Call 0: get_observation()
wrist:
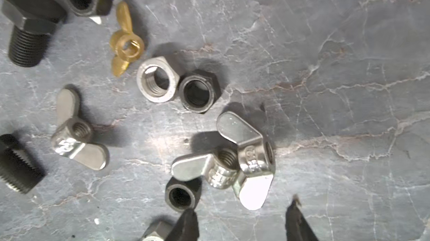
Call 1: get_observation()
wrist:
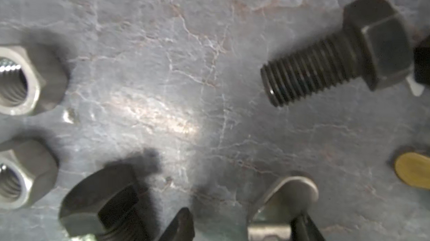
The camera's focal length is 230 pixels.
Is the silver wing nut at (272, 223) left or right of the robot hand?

Right.

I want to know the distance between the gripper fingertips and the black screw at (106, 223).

Approx. 4.8 cm.

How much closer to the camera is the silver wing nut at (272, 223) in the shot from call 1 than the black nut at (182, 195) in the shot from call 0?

6.2 cm.

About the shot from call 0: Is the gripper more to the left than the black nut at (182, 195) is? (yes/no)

No.

